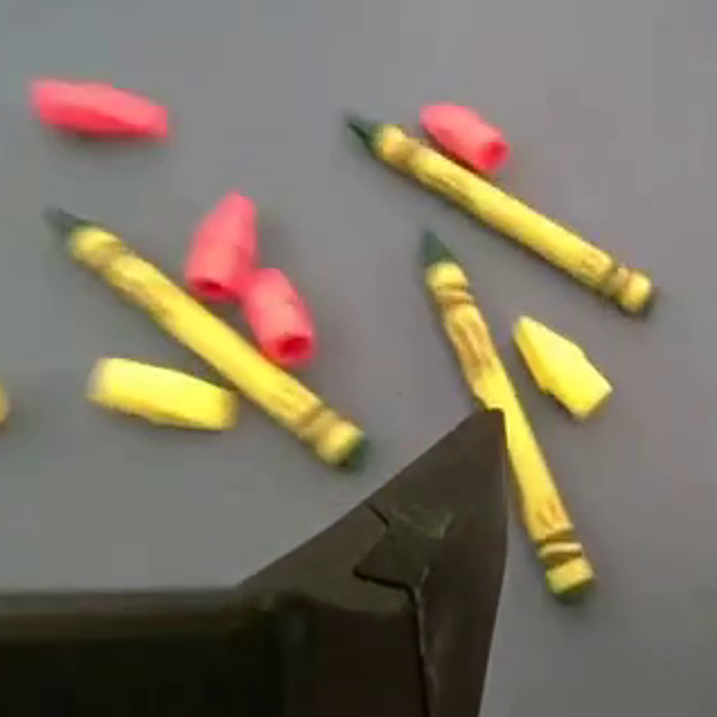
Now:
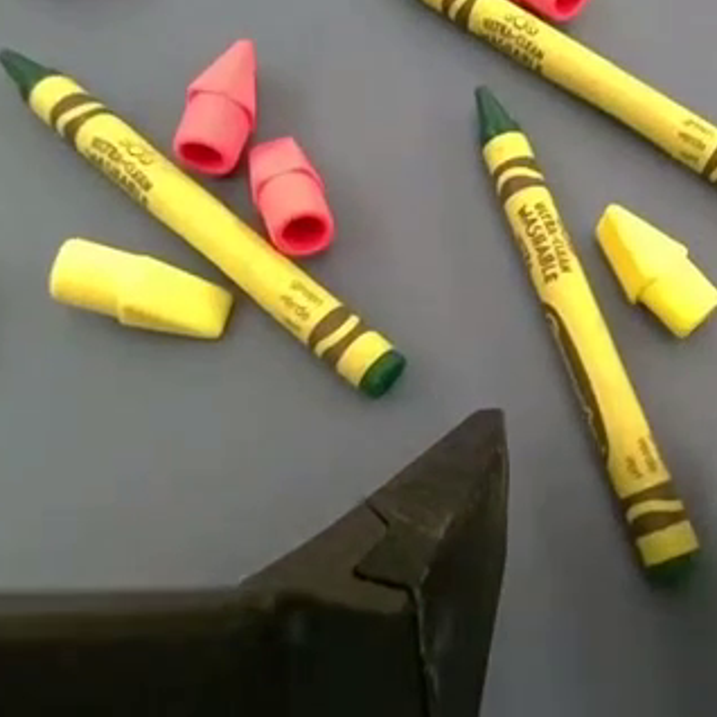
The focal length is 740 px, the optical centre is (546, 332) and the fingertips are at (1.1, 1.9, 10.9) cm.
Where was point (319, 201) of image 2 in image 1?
[302, 321]
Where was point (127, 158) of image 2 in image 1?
[150, 291]
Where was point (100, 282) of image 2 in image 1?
[134, 391]
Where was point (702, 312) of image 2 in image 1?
[595, 399]
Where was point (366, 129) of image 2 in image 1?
[336, 261]
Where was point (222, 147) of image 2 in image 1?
[223, 280]
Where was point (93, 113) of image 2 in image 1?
[123, 256]
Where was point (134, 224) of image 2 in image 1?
[155, 343]
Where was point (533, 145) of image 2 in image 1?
[465, 272]
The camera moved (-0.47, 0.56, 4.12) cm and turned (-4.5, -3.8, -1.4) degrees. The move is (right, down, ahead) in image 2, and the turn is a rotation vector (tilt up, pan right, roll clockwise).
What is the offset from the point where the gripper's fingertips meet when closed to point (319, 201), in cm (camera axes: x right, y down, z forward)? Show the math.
Match in image 1: (302, 321)
Lens distortion: small
Without the rotation = (302, 321) rotated by (4.5, 3.8, 1.4) degrees = (355, 258)
Shift in y = 258 - 201 = 57 px
Pixels from centre = 258 - 332 = -74 px
Depth = (focal length × move down - pixels from centre × move ahead) / shift = (740 × 0.56 - (-74) × 4.12) / 57 = (414.4 - (-304.88)) / 57 = 719.28 / 57 = 12.6 cm
Right of the camera = (x - centre x) × depth / focal length = (319 - 546) × 12.6 / 740 = -3.9 cm
Down from the camera = (y - centre y) × depth / focal length = (201 - 332) × 12.6 / 740 = -2.2 cm
From the fingertips = (right, down, depth) - fingertips = (-3.9, -2.2, 12.6) - (1.1, 1.9, 10.9) = (-5.0, -4.1, 1.7) cm
Is that point where the fingertips would close? no
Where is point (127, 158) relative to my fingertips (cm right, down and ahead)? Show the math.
Match in image 1: (150, 291)
Lens distortion: small
Without the rotation = (150, 291) rotated by (4.5, 3.8, 1.4) degrees = (210, 226)
Shift in x = 210 - 127 = 83 px
Pixels from centre = 210 - 546 = -336 px
Depth = (focal length × move right - pixels from centre × move ahead) / shift = (740 × (-0.47) - (-336) × 4.12) / 83 = (-347.8 - (-1384.32)) / 83 = 1036.52 / 83 = 12.5 cm
Right of the camera = (x - centre x) × depth / focal length = (127 - 546) × 12.5 / 740 = -7.1 cm
Down from the camera = (y - centre y) × depth / focal length = (158 - 332) × 12.5 / 740 = -2.9 cm
From the fingertips = (right, down, depth) - fingertips = (-7.1, -2.9, 12.5) - (1.1, 1.9, 10.9) = (-8.2, -4.8, 1.6) cm
Is that point where the fingertips would close? no
